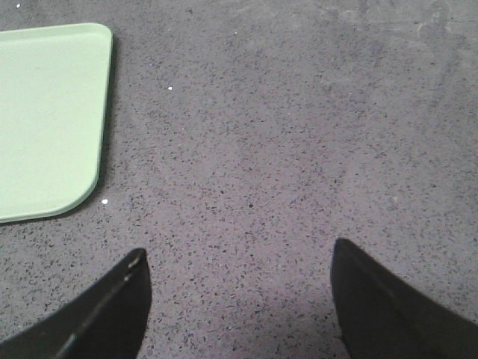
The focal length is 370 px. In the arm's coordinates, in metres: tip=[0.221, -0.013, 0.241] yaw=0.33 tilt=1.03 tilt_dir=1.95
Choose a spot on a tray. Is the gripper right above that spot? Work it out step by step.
Tray: pixel (54, 66)
Spot straight below the gripper: below the picture
Gap right in the picture ≈ -0.214 m
Gap up in the picture ≈ 0.295 m
Picture right, in the arm's axes = (cos(yaw), sin(yaw)) = (cos(0.33), sin(0.33)) = (0.946, 0.324)
Picture up, in the arm's axes = (-sin(yaw), cos(yaw)) = (-0.324, 0.946)
Move = gap right × picture right + gap up × picture up = -0.214 × (0.946, 0.324) + 0.295 × (-0.324, 0.946) = (-0.298, 0.210) m
Goal = tip + move = (0.221, -0.013) + (-0.298, 0.210) = (-0.077, 0.197) m
Length of the move = √((-0.298)² + 0.210²) = 0.365 m
Lined up (within 0.02 m)? 0.365 ≥ 0.02, so no
